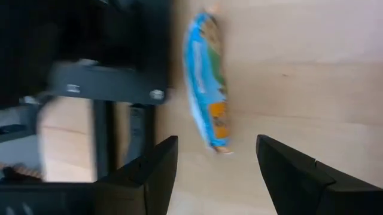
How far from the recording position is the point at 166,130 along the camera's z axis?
223 millimetres

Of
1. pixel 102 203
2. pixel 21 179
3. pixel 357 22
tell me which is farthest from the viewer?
pixel 21 179

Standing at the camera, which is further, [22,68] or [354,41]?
[354,41]

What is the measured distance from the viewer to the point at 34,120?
0.980ft

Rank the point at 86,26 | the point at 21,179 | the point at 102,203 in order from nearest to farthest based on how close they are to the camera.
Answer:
the point at 102,203 < the point at 86,26 < the point at 21,179

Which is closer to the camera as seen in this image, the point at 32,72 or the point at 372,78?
the point at 32,72

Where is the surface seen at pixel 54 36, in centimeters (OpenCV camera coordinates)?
(-6.3, -3.3, 8.8)

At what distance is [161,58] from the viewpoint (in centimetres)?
18.0

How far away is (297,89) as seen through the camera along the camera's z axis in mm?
171

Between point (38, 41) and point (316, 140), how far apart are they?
0.206 metres

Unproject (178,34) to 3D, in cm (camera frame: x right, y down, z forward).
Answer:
(-1.5, -7.8, 20.1)

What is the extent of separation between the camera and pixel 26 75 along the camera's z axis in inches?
3.43

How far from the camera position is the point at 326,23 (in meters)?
0.157

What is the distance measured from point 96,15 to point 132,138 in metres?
0.128

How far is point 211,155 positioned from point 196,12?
0.486ft

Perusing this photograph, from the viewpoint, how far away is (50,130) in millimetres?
281

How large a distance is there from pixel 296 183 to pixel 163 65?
0.147m

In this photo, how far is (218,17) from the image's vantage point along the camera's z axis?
18.5 centimetres

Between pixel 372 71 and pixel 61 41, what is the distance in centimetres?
21.3

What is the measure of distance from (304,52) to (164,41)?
123 mm

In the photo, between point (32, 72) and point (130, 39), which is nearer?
point (32, 72)

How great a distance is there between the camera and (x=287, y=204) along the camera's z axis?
0.073 metres

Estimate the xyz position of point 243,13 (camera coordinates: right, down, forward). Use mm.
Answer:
(47, -88, 177)
